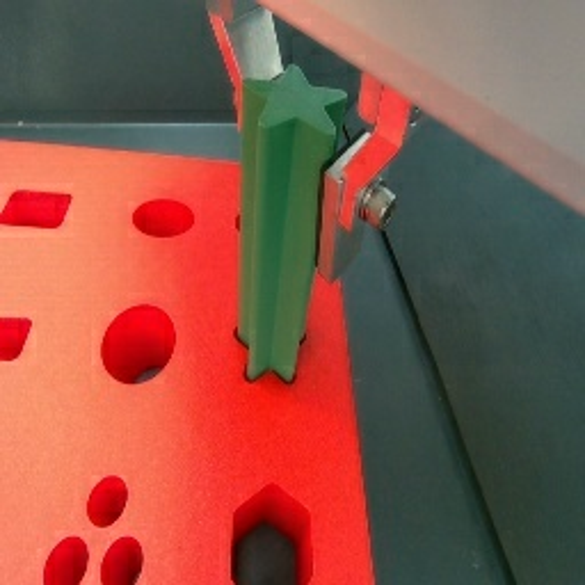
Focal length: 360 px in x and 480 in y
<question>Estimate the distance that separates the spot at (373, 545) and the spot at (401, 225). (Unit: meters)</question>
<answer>0.186 meters</answer>
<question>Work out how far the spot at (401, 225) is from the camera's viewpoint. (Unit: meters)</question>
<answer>0.298 meters</answer>
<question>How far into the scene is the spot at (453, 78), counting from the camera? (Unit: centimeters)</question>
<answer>6.6 centimeters</answer>
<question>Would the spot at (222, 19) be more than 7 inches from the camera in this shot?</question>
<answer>no</answer>
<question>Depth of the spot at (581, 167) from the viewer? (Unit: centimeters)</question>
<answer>6.1 centimeters</answer>
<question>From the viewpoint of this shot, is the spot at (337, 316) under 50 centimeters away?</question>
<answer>yes</answer>
